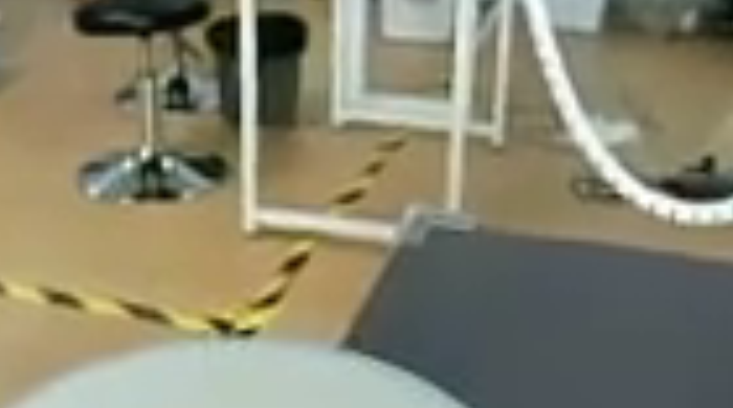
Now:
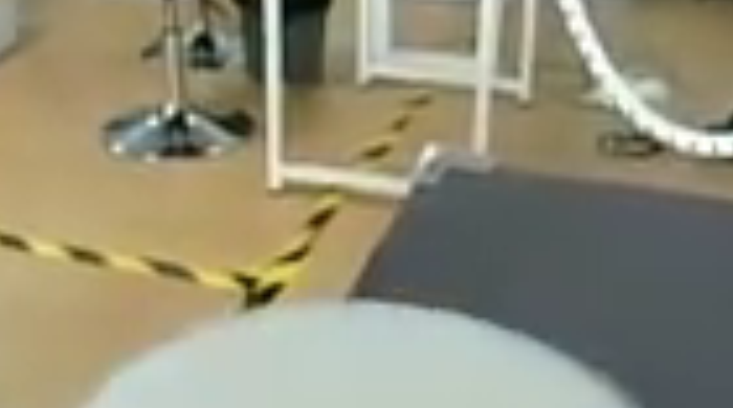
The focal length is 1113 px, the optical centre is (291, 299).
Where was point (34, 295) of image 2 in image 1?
[10, 338]
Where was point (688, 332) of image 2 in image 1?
[668, 392]
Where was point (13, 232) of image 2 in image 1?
out of view
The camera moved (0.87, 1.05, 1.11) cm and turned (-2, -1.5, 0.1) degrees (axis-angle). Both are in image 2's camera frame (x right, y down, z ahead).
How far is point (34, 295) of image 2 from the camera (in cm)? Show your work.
Same point in image 1: (10, 338)
Lens distortion: small
With the camera's turn undone = (10, 338) rotated by (2, 1.5, -0.1) degrees = (41, 299)
Disparity in x = 41 - 34 = 7 px, too small to triangulate
Estimated depth ≈ 198.0 cm
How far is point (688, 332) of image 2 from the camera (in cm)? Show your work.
Same point in image 1: (668, 392)
Lens distortion: too large to triangulate
Estimated depth ≈ 45.1 cm
